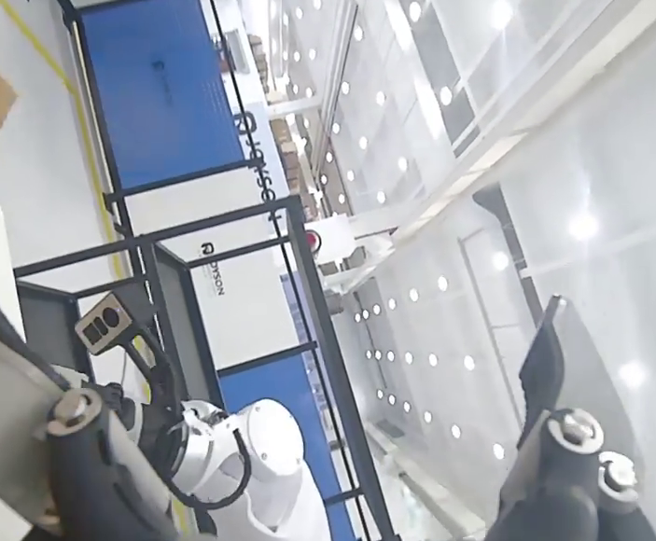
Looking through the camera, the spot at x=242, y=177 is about 326 cm away.
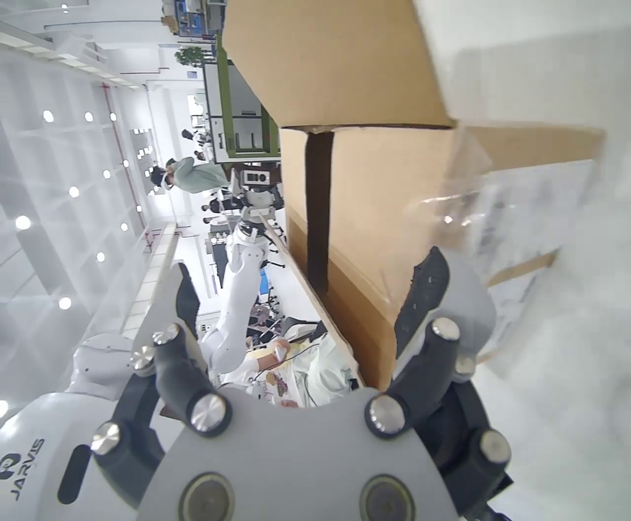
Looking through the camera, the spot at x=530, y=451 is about 23 cm away.
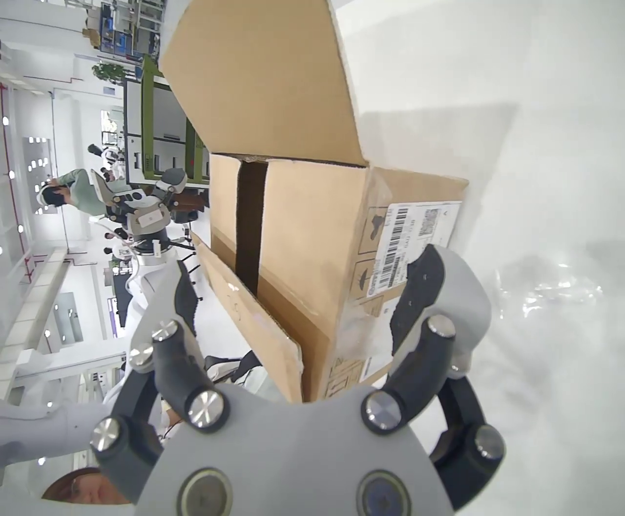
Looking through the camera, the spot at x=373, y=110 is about 30 cm away.
